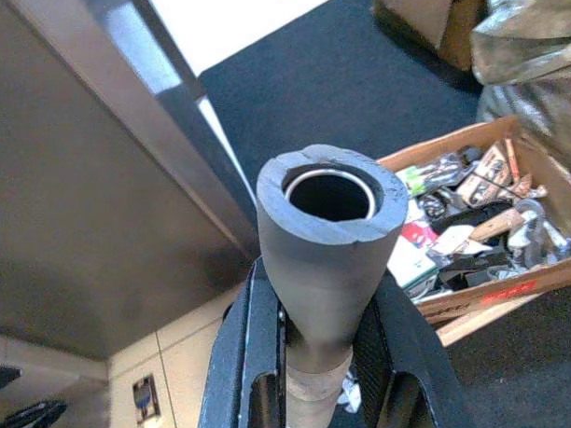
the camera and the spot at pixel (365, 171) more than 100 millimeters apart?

No

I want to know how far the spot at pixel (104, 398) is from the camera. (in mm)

956 millimeters

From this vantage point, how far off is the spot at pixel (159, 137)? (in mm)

561 millimeters

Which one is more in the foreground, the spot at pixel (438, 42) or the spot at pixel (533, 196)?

The spot at pixel (533, 196)

